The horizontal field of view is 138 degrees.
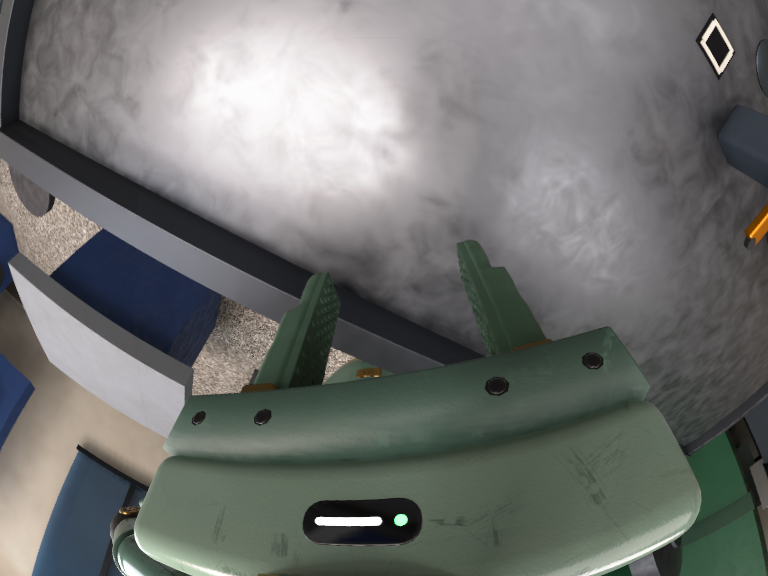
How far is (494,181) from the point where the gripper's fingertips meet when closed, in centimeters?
25.1

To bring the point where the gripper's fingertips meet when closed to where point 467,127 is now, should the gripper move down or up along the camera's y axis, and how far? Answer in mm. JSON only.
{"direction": "up", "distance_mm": 165}

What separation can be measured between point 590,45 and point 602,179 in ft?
0.542

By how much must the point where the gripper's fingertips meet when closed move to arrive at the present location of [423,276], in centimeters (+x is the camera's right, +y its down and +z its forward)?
(4.8, -0.9, 27.7)

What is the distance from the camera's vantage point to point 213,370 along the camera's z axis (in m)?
2.184

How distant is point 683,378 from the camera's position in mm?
560

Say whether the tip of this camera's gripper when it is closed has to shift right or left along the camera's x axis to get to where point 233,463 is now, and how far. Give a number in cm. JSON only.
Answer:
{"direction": "left", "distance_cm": 3.7}

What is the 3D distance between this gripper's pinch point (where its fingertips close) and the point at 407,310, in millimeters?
320

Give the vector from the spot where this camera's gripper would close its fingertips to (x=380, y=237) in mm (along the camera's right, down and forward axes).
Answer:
(-10, -57, 245)

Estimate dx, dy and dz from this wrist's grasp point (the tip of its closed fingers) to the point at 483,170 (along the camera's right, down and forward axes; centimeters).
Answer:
(10.7, -12.6, 18.0)

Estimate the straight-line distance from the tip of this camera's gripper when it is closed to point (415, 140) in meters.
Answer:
0.228

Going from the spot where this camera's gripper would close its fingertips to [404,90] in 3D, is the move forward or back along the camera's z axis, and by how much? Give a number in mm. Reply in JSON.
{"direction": "forward", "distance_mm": 134}

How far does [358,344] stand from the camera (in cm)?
43.4

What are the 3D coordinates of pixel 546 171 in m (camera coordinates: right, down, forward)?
(0.189, -0.136, 0.323)

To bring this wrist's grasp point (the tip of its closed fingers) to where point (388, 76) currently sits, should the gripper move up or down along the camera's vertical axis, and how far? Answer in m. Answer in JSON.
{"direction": "up", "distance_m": 0.210}

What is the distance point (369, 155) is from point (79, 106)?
47.5cm

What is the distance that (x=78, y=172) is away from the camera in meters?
0.298

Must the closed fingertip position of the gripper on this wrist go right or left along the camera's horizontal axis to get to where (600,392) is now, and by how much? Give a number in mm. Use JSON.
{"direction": "right", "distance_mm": 34}

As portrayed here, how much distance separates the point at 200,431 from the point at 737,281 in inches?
32.90

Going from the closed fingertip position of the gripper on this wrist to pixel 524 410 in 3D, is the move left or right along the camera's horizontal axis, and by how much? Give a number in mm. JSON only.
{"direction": "right", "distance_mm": 19}
